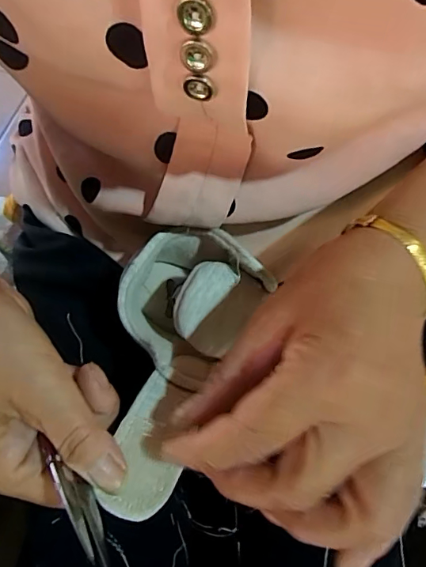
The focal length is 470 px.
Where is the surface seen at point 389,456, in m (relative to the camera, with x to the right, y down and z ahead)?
(0.063, 0.062, 0.165)

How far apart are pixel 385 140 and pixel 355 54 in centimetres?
6.4

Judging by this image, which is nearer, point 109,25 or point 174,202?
point 109,25

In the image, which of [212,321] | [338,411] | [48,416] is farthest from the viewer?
[212,321]

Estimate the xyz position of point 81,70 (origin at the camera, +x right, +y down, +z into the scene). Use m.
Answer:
(-0.057, -0.092, 0.207)

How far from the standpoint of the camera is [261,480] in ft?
0.564

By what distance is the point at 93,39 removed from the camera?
0.600 ft

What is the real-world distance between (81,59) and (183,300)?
0.121 meters

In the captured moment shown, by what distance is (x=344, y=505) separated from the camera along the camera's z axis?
16.3cm

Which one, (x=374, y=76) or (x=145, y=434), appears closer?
(x=374, y=76)

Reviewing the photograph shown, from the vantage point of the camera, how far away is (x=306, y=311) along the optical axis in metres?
0.181

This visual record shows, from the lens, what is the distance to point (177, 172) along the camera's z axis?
9.72 inches

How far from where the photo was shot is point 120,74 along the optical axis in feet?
0.650

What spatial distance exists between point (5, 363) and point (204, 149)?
142 mm

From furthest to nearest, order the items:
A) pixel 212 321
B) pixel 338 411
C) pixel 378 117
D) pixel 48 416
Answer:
pixel 212 321
pixel 378 117
pixel 48 416
pixel 338 411

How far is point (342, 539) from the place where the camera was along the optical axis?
0.160 metres

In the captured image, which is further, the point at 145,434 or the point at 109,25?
the point at 145,434

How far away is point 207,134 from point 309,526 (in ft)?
0.608

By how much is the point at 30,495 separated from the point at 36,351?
6.1 cm

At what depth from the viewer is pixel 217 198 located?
9.96 inches

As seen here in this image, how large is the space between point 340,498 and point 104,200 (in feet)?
0.672

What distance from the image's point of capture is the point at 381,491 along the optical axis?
16.1 cm

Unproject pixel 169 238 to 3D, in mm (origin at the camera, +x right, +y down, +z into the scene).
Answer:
(-26, -26, 275)
